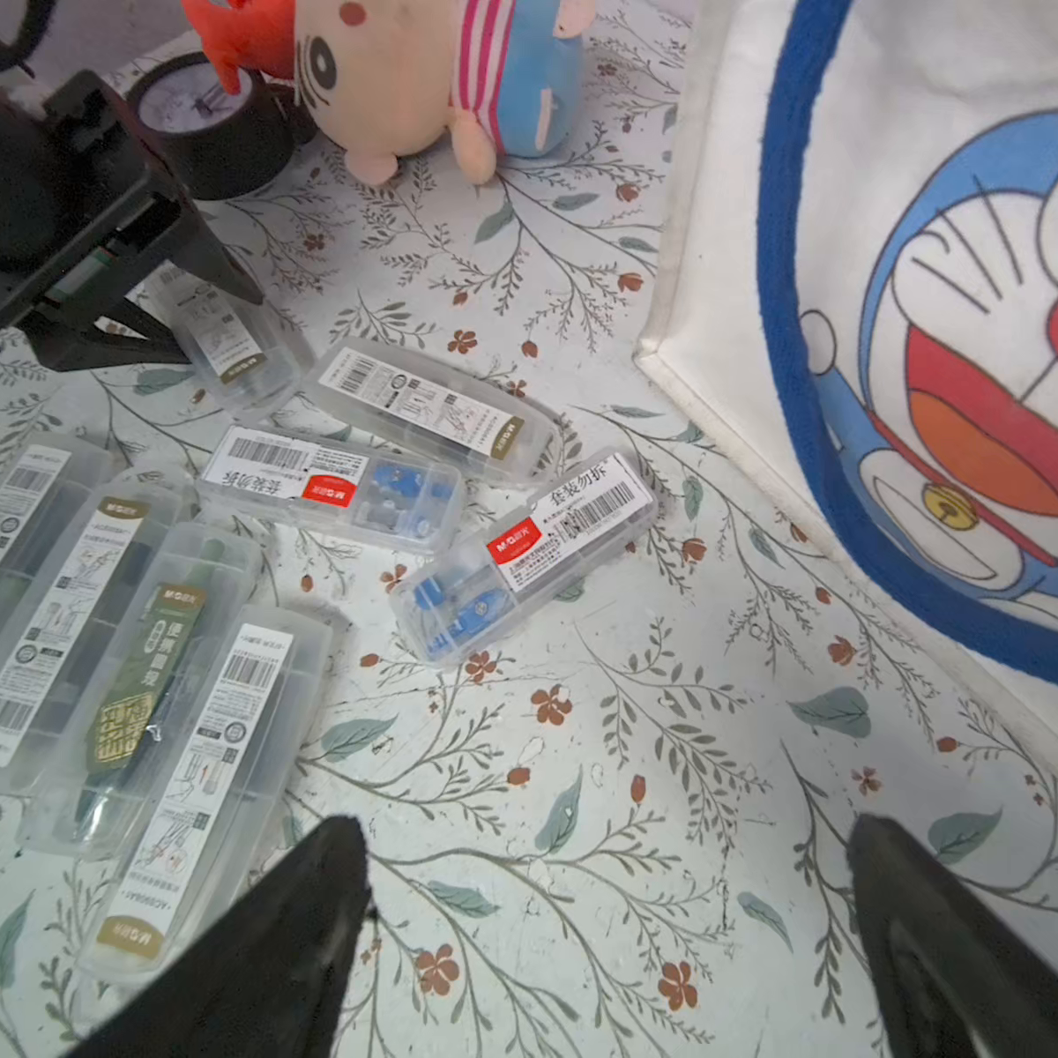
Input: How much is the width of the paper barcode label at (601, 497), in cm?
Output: Close to 3.0 centimetres.
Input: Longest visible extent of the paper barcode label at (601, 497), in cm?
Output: About 7.7 centimetres.
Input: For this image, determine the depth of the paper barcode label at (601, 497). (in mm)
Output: It's roughly 283 millimetres from the lens.
